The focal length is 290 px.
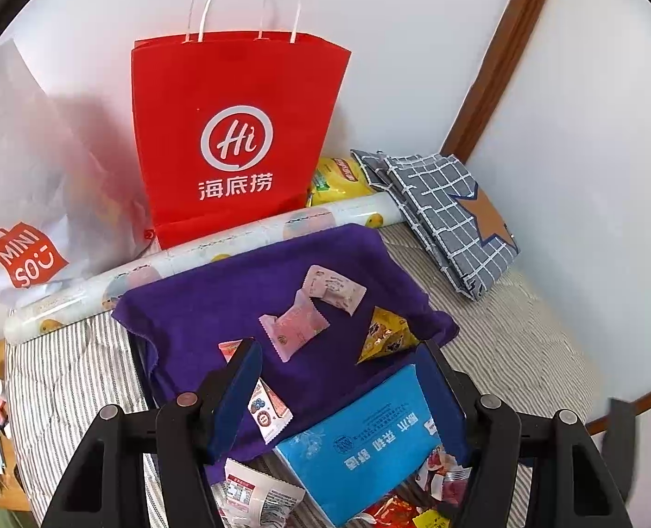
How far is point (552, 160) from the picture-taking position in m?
0.453

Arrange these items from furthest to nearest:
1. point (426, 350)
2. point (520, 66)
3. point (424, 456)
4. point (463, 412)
1. point (520, 66)
2. point (424, 456)
3. point (426, 350)
4. point (463, 412)

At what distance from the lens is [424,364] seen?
3.97 inches

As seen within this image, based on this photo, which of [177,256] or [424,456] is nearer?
[424,456]

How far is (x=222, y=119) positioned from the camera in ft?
0.851

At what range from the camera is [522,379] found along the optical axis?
12.90 inches

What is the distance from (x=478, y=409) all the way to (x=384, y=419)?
0.174m

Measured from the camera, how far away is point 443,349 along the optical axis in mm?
344

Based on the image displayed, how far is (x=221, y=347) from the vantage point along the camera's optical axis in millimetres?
283

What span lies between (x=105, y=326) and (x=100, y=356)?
0.131 feet

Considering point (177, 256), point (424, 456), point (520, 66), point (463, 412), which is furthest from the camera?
point (520, 66)

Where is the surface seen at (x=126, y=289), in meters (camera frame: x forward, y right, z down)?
(0.263, -0.224, 0.027)

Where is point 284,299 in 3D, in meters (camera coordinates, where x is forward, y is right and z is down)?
(0.343, -0.050, 0.043)

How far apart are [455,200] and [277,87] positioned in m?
0.424

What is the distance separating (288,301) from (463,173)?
0.489m

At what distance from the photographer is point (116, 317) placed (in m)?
0.238

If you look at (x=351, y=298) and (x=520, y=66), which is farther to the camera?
(x=520, y=66)

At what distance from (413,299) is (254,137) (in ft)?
0.902

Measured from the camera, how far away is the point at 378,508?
18.5cm

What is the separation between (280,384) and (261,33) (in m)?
0.412

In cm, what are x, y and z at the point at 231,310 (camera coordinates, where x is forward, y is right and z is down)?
(31.7, -11.0, 5.3)

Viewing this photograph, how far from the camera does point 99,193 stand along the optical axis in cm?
24.2

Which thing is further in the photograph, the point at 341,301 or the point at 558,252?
the point at 558,252
